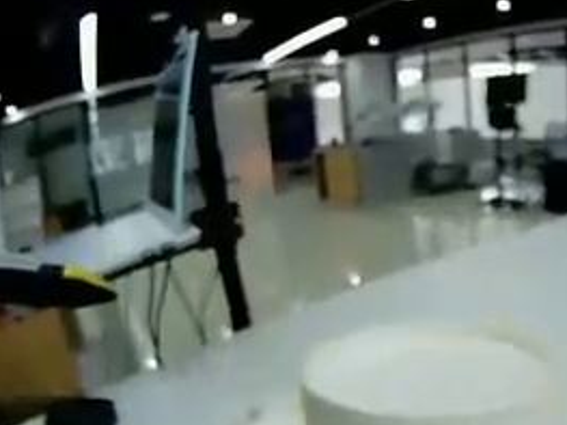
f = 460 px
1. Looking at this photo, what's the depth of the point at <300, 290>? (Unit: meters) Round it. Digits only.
3.4
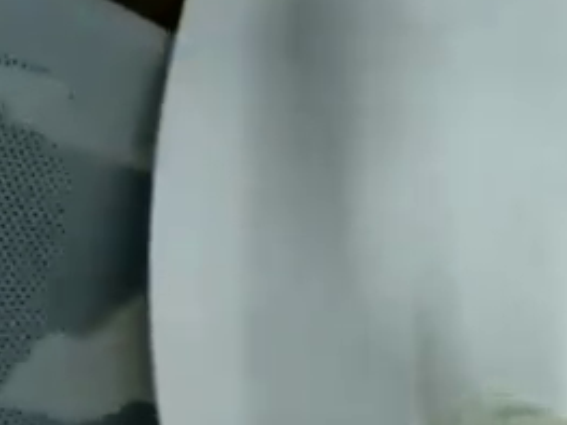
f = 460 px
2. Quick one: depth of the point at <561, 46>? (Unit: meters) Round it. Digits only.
0.2
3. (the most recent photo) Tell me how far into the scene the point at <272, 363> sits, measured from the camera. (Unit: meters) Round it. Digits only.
0.2
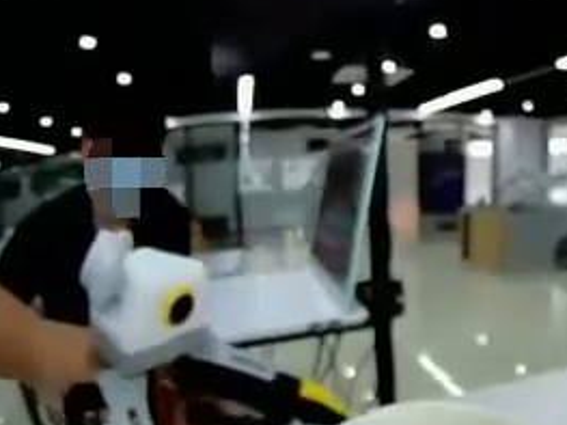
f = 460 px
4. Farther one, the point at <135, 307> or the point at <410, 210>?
point at <410, 210>
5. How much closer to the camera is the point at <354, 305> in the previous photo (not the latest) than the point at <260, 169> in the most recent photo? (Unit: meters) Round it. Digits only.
6.6
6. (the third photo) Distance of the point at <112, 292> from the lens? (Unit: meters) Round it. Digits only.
0.3
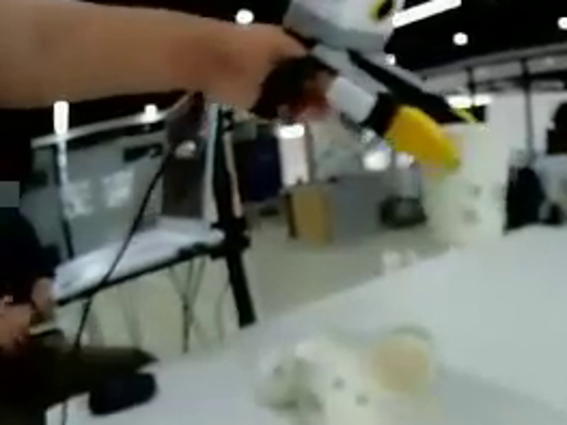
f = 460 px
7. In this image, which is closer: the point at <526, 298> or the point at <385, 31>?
point at <385, 31>
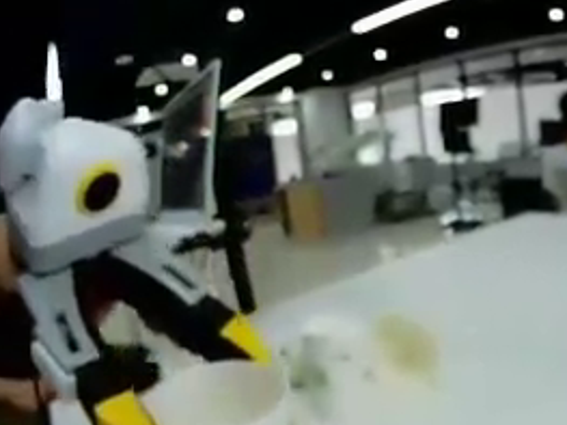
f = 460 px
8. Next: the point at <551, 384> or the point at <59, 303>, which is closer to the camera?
point at <59, 303>
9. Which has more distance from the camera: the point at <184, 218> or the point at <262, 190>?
point at <262, 190>
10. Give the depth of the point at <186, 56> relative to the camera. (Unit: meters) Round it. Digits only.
5.6
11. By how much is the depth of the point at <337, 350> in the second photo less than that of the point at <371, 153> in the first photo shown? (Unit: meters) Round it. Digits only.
5.4
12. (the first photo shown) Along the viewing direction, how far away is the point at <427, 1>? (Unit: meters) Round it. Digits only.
5.8
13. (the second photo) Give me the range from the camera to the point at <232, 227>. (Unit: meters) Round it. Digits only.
0.2
